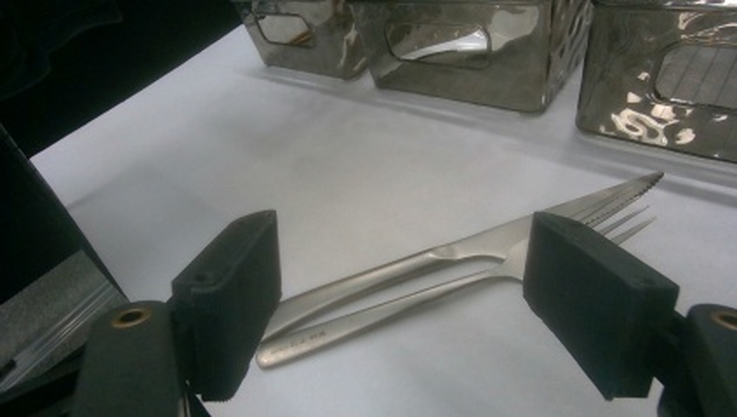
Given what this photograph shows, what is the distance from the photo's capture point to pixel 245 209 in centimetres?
27.6

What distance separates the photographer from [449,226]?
0.703 ft

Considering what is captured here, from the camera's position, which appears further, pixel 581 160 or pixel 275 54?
pixel 275 54

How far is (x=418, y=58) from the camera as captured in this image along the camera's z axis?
0.280 metres

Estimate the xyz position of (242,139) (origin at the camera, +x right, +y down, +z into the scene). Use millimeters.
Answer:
(-114, -62, 342)

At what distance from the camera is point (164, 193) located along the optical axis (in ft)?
1.047

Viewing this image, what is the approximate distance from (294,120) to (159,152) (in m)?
0.146

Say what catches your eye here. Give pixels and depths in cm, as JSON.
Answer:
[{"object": "steel knife", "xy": [452, 252], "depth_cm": 19.8}]

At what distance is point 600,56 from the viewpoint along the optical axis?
0.619 feet

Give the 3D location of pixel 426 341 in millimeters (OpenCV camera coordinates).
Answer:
(27, 61, 175)

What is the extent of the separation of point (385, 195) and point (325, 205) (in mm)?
41

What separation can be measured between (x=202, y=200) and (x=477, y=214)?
210 millimetres

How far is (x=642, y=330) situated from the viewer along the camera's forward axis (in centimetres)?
6.5

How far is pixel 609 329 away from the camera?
0.229ft

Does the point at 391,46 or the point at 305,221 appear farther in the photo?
the point at 391,46

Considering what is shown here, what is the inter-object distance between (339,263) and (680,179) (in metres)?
0.184

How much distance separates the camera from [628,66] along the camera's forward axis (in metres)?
0.183

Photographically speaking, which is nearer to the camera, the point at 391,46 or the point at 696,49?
the point at 696,49
